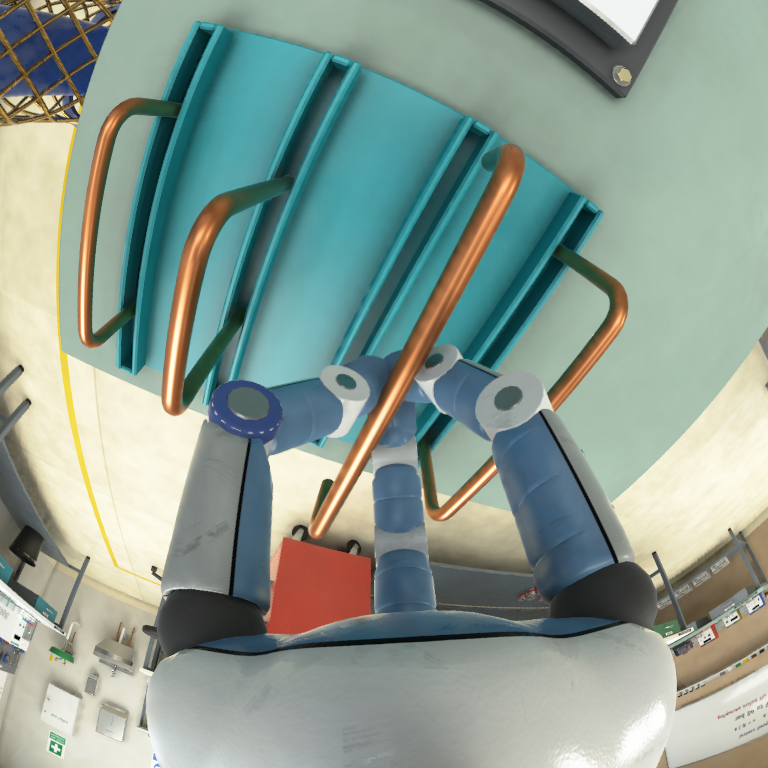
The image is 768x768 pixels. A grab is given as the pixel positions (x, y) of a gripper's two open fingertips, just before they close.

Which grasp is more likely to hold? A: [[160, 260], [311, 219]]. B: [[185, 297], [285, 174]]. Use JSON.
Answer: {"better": "A", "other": "finger_hits_object"}

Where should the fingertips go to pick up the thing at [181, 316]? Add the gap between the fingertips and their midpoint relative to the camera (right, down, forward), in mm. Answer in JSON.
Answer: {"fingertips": [[175, 249], [270, 273]], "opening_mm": 38, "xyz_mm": [-57, -43, 113]}

